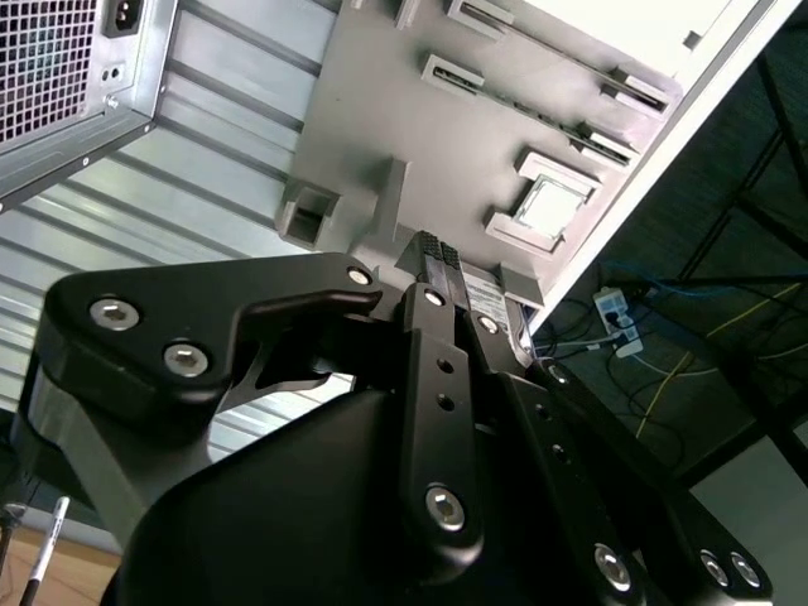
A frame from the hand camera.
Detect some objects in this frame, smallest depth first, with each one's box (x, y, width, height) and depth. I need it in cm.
- silver metal power supply: [0, 0, 177, 211], 26.5 cm
- white power strip: [593, 288, 51, 71], 132.1 cm

